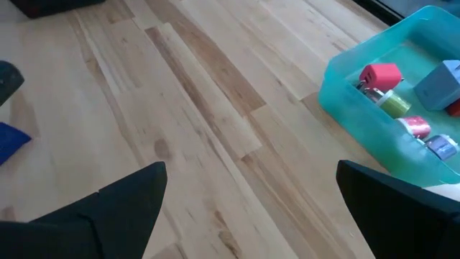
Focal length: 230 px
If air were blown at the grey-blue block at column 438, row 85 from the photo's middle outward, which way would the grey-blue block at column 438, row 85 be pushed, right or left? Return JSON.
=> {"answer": "right"}
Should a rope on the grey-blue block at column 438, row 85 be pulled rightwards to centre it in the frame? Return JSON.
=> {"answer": "no"}
